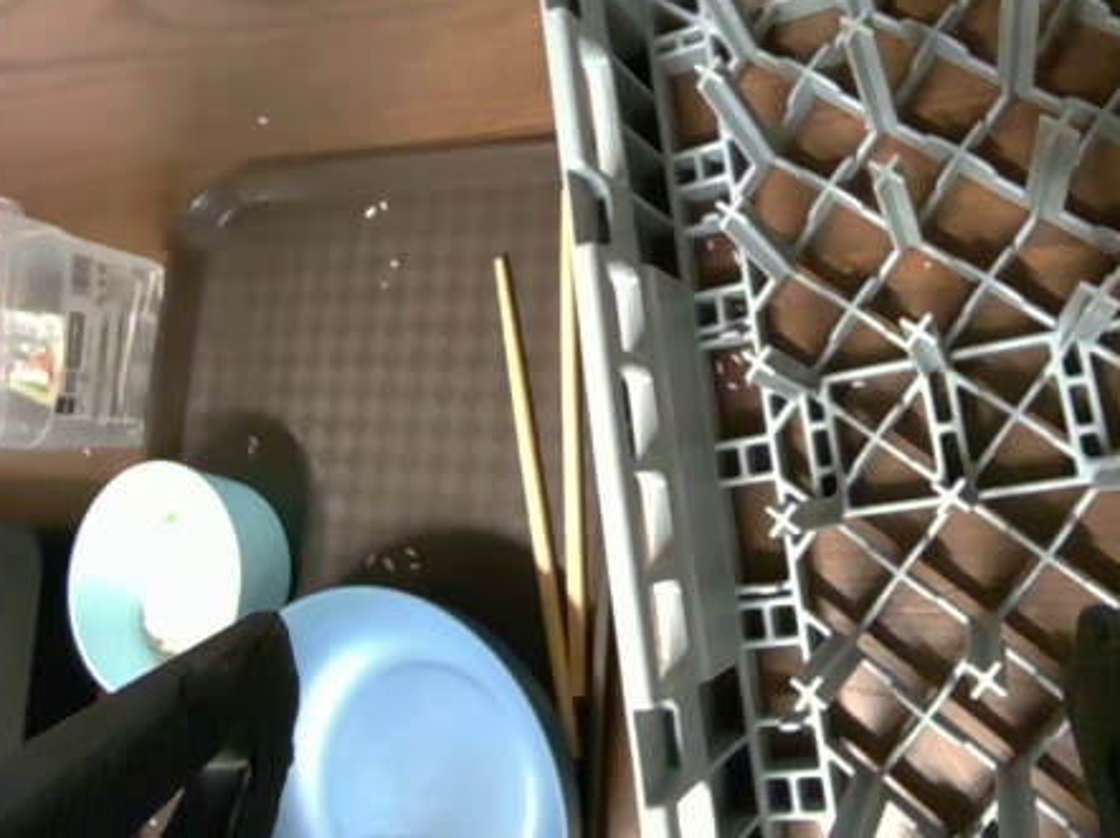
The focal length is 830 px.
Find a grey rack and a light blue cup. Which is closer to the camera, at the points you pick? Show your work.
Grey rack: pixel (741, 39), depth ≈ 35.9 cm
Light blue cup: pixel (178, 535), depth ≈ 45.0 cm
Comparison: 35.9 < 45.0
Closer: grey rack
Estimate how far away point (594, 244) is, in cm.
29.1
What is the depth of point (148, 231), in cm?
51.4
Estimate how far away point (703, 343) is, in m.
0.36
